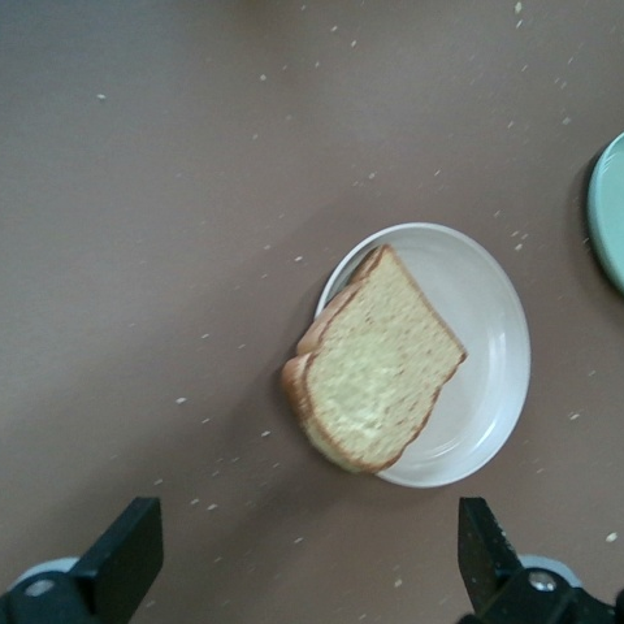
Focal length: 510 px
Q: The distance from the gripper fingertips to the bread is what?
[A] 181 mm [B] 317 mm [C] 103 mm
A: A
